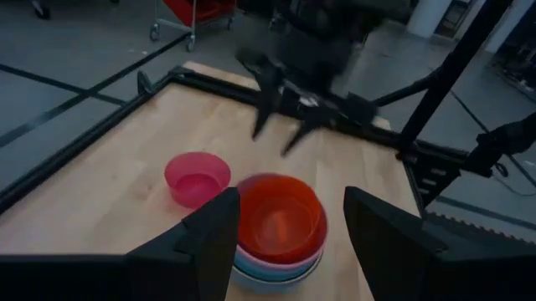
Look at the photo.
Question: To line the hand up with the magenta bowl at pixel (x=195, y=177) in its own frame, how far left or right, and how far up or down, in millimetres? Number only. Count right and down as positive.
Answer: [-157, 171]

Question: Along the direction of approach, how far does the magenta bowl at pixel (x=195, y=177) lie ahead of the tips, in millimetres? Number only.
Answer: 385

